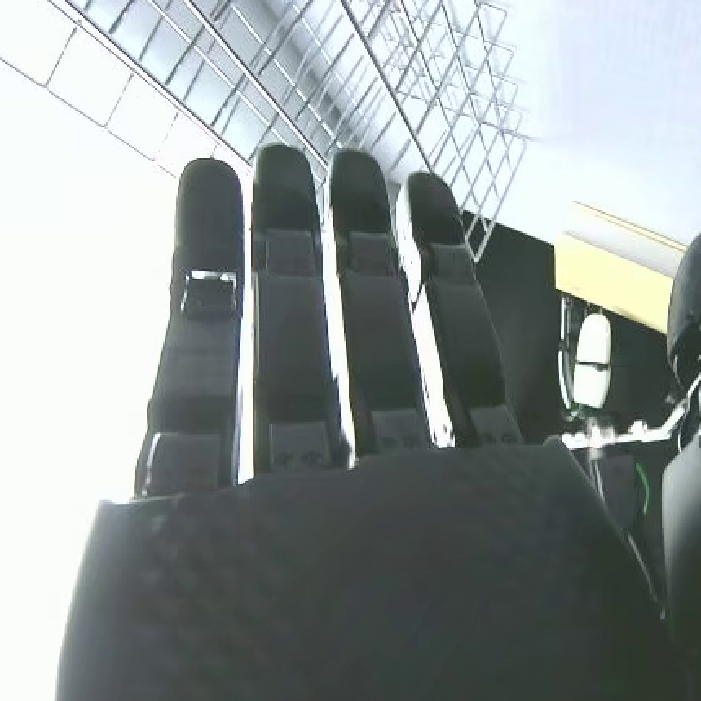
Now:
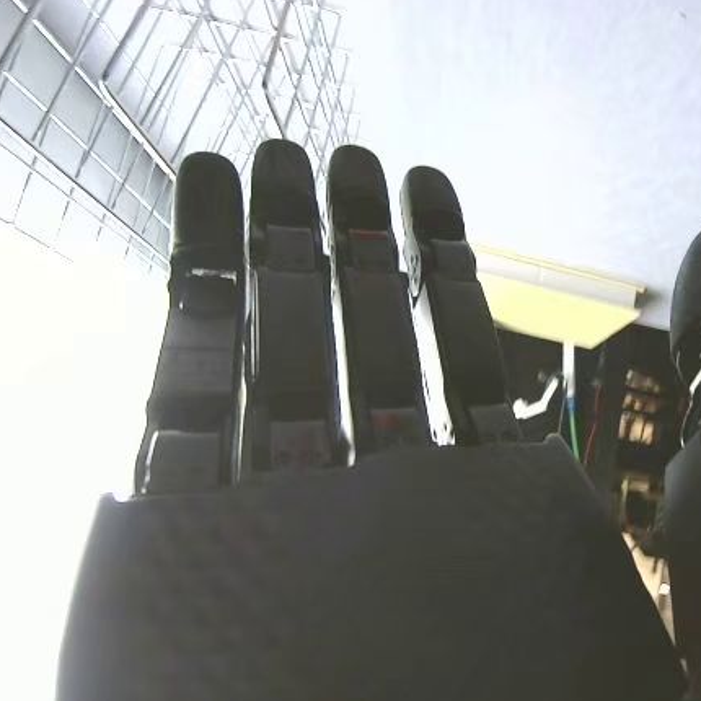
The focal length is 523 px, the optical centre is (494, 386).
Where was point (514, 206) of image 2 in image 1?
[684, 189]
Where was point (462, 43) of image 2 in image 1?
out of view
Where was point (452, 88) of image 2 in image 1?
[621, 16]
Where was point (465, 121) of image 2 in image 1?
[634, 65]
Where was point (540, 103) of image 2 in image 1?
out of view
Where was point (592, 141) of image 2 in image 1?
out of view
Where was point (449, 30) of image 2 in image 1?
out of view
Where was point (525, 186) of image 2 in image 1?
out of view
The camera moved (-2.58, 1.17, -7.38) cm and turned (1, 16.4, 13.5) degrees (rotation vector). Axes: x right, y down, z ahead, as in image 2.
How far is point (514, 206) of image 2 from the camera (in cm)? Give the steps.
Match in image 1: (684, 189)
Lens distortion: small
Without the rotation = (684, 189) rotated by (-1, -16.4, -13.5) degrees = (481, 188)
Disparity in x = 481 - 514 = -33 px
Pixels from centre = 481 - 494 = -13 px
Depth = (focal length * move right - pixels from centre * move ahead) / disparity = (523 * (-2.58) - (-13) * (-7.38)) / (-33) = (-1349.34 - 95.94) / (-33) = -1445.28 / (-33) = 43.8 cm
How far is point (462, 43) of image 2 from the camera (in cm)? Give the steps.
Match in image 1: out of view, so can't triangulate
Estimated depth: about 28.0 cm
